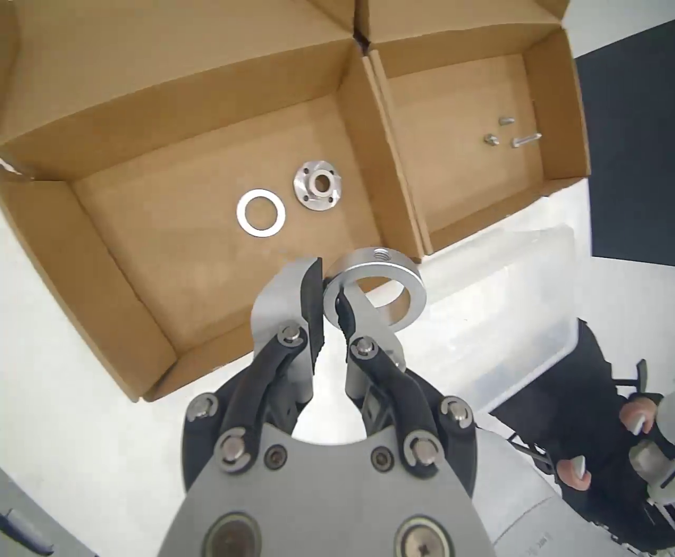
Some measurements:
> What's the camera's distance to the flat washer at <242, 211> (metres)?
0.26 m
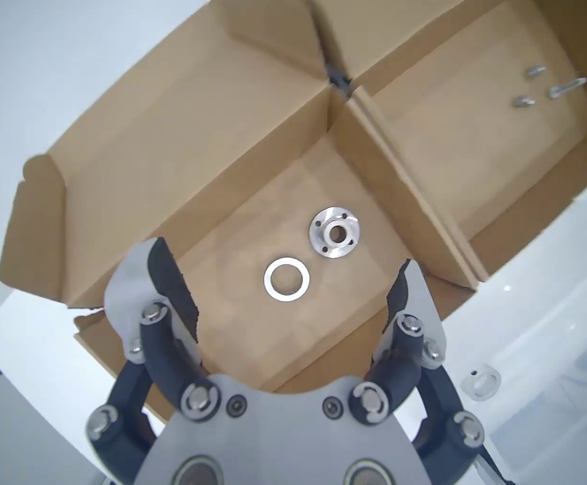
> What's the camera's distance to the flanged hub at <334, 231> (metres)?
0.25 m
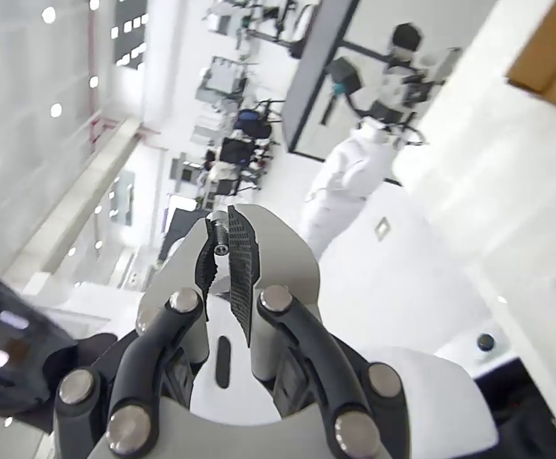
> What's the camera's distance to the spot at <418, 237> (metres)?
1.71 m
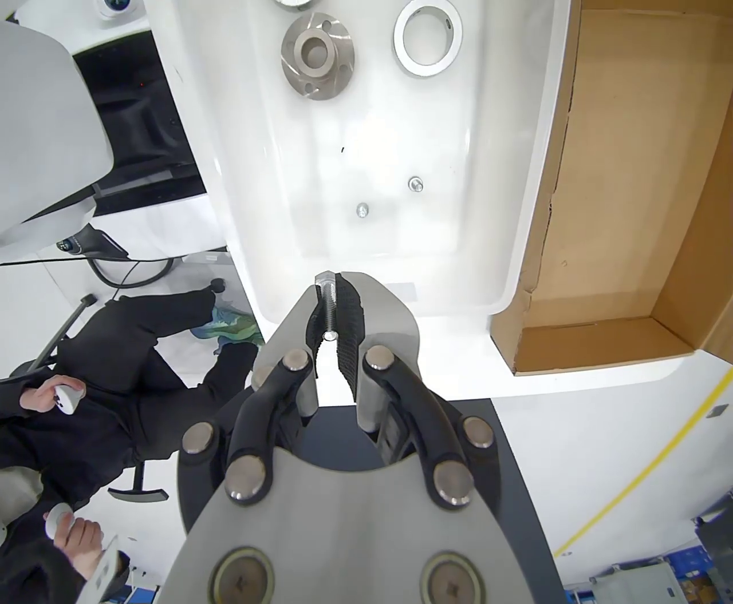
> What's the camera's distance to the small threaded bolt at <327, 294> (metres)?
0.12 m
